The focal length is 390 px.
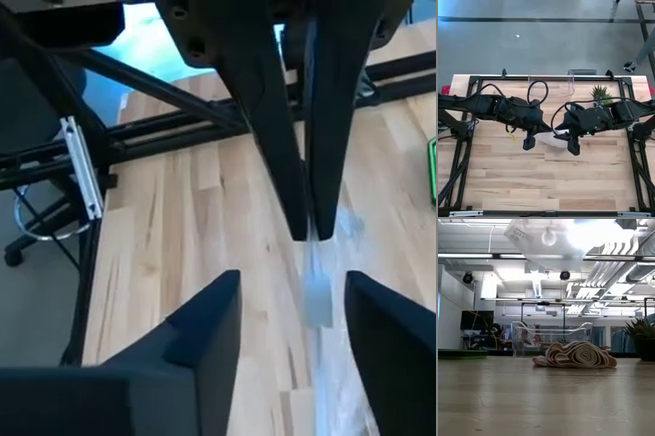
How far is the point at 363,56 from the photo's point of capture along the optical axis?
0.323 ft

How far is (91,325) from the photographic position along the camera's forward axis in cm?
50.8

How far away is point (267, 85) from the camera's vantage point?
0.102 metres

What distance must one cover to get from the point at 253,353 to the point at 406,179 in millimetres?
301

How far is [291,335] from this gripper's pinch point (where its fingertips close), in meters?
0.347

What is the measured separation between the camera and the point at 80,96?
59.1cm

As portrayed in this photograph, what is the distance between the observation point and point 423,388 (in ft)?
0.203

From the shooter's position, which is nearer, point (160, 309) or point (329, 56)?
point (329, 56)

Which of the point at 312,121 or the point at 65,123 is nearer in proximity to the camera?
the point at 312,121

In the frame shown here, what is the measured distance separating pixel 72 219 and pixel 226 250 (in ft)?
3.866

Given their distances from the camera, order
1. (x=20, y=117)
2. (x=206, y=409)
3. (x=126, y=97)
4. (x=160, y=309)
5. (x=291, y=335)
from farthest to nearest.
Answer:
1. (x=20, y=117)
2. (x=126, y=97)
3. (x=160, y=309)
4. (x=291, y=335)
5. (x=206, y=409)

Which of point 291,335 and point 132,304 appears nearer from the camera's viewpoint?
point 291,335

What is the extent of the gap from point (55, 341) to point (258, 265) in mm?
1133

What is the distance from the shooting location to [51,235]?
4.885ft

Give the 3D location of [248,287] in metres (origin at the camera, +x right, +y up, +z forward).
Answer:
(0.039, -0.085, 0.478)

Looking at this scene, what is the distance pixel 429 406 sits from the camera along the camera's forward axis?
60 mm

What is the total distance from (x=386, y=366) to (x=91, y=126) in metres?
0.611

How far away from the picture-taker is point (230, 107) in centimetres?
62.1

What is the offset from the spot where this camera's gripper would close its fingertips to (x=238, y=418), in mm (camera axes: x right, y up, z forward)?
(-1, -186, 290)

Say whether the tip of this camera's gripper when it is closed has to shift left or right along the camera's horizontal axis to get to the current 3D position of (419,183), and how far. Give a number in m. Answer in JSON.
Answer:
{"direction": "right", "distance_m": 0.245}

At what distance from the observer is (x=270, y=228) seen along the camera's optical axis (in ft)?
1.696

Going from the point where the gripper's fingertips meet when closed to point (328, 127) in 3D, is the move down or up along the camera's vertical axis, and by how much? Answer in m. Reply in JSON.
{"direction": "up", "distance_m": 0.043}

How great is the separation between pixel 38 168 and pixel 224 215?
1.173 ft

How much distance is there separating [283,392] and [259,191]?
26.9 centimetres

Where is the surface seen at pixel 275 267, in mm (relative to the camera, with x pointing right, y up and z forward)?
(73, -61, 484)

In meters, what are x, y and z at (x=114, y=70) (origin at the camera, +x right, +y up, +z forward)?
(-0.136, 0.196, 0.538)

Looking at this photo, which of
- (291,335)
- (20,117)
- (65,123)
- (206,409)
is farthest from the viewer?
(20,117)
